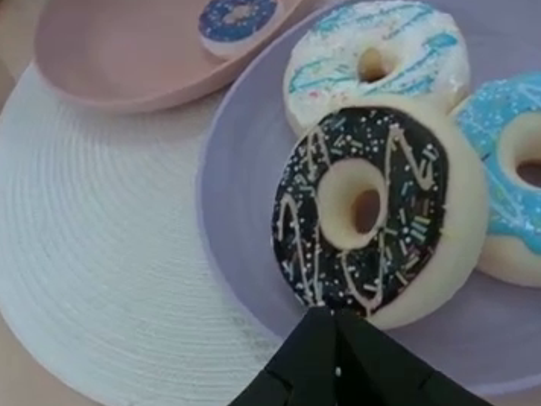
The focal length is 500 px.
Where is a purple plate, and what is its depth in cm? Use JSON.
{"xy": [514, 336], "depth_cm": 16.9}
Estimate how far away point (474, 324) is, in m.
0.177
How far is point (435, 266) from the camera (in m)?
0.144
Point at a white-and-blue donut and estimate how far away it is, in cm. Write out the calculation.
Position in the image: (398, 28)
Edges: (286, 74), (465, 49)
Size in the image = sqrt((465 - 286)^2 + (74 - 49)^2) = 181 px
Physical size: about 7.5 cm
Depth = focal length * physical size / size in the image = 500 * 7.5 / 181 = 20.7 cm
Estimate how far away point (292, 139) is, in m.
0.235
